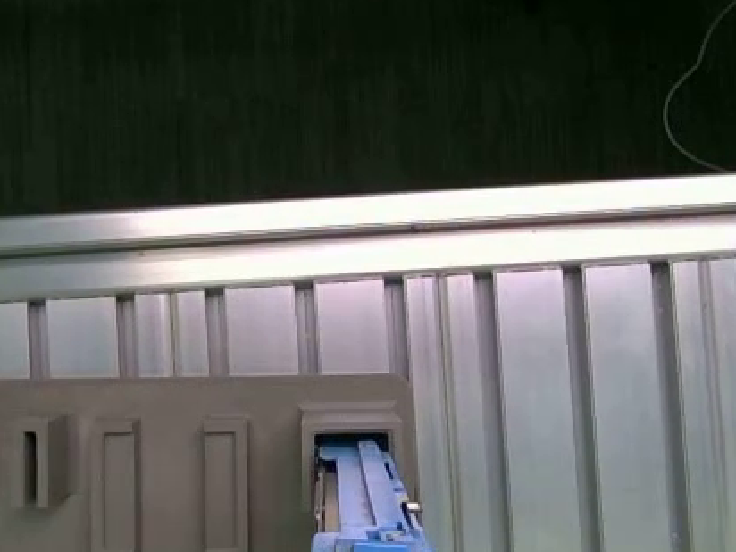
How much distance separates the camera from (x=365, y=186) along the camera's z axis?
1.15 metres

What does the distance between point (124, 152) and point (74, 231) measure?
87.7cm

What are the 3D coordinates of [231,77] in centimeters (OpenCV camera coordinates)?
(-22.2, -32.1, 114.3)

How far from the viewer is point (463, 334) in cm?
31.6

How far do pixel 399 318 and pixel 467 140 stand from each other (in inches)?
35.40

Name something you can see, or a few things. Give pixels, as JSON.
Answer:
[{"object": "disk", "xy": [372, 545]}]

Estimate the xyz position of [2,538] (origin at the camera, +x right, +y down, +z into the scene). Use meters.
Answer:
(-0.158, 0.113, 0.291)

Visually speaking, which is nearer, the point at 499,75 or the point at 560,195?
the point at 560,195

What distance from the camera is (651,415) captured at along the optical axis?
12.58 inches

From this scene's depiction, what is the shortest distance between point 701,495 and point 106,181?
1014 millimetres

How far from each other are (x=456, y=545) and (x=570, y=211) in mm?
156

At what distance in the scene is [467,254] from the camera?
1.046ft

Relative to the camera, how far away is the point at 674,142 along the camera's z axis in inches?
47.37

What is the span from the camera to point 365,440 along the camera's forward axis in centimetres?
26.6

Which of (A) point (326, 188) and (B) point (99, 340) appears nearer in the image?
(B) point (99, 340)

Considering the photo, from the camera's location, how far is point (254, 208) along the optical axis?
12.29 inches

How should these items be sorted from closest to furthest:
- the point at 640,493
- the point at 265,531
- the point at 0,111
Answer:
the point at 265,531 < the point at 640,493 < the point at 0,111

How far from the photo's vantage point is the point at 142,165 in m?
1.12
